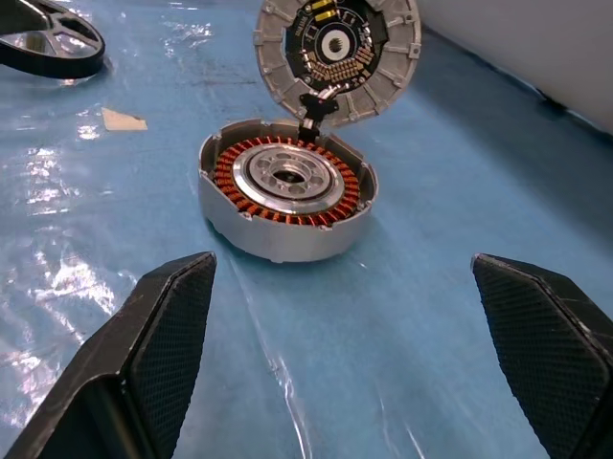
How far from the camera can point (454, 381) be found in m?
0.171

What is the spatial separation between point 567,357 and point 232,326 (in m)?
0.129

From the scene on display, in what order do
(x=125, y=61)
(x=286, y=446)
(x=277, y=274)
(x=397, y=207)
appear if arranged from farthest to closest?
1. (x=125, y=61)
2. (x=397, y=207)
3. (x=277, y=274)
4. (x=286, y=446)

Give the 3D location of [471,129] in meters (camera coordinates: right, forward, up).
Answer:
(0.167, 0.368, 0.101)

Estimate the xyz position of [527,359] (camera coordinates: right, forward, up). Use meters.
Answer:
(0.048, 0.079, -0.027)

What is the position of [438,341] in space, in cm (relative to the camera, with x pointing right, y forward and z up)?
(6.7, 18.5, -5.4)

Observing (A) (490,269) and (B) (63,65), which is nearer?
(A) (490,269)

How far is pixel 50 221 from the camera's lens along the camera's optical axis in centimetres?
18.6

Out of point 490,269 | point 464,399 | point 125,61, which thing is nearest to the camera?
point 490,269

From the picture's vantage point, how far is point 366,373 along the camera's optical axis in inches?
6.51

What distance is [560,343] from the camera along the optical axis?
2.70 inches

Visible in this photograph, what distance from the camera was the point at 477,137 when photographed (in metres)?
0.360

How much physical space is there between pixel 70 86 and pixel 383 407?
30.3 cm

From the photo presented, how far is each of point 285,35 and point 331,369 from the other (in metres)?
0.183

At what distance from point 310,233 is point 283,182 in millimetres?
37

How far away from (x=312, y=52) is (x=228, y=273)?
0.138 m

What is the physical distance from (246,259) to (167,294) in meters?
0.122

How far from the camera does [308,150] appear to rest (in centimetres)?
22.3

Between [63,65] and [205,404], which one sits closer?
[205,404]

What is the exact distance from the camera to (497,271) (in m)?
0.091

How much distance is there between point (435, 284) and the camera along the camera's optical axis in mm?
212

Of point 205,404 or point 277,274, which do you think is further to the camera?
point 277,274

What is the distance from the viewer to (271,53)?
22.1cm
